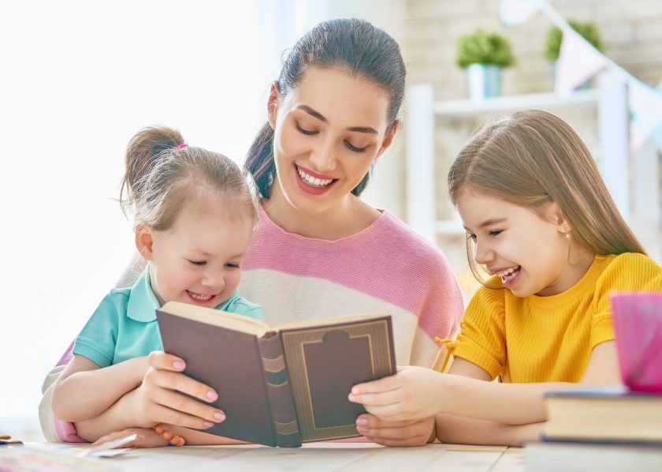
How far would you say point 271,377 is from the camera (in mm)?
1185

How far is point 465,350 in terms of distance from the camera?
1578 mm

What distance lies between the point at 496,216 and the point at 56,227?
1484 millimetres

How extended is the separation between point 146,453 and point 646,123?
2.99 metres

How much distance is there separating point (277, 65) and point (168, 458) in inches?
96.3

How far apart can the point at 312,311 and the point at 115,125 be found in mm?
1154

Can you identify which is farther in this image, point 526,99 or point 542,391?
point 526,99

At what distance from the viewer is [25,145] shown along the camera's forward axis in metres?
2.38

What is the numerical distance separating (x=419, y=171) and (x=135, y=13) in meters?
1.84

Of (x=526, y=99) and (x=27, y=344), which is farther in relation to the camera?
(x=526, y=99)

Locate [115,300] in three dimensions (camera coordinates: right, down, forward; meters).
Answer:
(-0.39, 0.12, 1.56)

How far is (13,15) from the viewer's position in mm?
2342

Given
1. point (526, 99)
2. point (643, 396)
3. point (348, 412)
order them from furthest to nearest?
point (526, 99) → point (348, 412) → point (643, 396)

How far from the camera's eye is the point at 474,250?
1.75 meters

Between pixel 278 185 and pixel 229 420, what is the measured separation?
0.79 meters

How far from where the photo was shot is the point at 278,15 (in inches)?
137

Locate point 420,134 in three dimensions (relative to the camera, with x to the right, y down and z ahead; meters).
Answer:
(0.44, -0.49, 4.16)

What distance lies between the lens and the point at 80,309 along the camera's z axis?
2580 millimetres

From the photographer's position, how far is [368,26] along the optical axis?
70.8 inches

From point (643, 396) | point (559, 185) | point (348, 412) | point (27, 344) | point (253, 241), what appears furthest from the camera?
point (27, 344)

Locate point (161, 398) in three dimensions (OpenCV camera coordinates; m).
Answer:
(-0.25, 0.24, 1.28)

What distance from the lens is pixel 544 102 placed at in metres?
3.90

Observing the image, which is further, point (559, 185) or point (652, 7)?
point (652, 7)
